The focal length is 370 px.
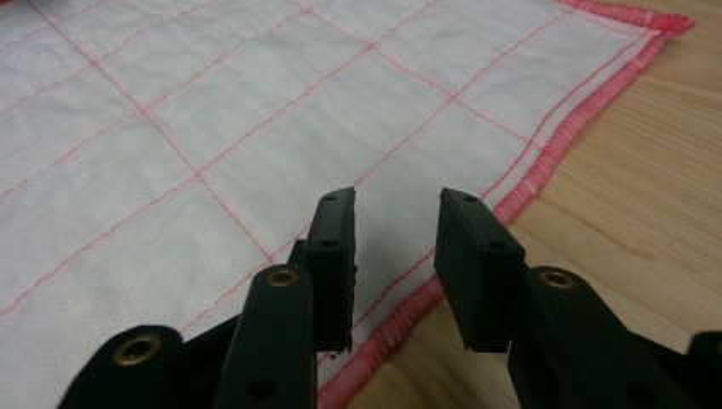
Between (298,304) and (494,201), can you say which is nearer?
(298,304)

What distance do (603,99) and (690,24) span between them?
6.1cm

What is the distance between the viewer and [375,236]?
0.401ft

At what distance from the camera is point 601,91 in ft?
0.494

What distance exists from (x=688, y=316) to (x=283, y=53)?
0.177 meters

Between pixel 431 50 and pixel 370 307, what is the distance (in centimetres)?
12.0

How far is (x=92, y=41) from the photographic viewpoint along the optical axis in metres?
0.183

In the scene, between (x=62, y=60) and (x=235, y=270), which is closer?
(x=235, y=270)

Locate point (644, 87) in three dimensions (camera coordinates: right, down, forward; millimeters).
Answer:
(117, -48, 151)

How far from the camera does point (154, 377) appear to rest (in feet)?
0.172

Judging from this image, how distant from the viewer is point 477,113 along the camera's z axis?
0.148 m

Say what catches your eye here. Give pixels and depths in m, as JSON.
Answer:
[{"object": "cloth", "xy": [257, 111], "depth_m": 0.153}]

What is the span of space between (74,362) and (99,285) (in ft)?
0.075

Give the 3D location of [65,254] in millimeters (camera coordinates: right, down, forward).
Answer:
(-100, 17, 124)

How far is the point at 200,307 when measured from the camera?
0.112 meters

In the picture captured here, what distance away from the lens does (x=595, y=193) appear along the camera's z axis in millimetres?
127

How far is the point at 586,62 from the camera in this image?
0.160m
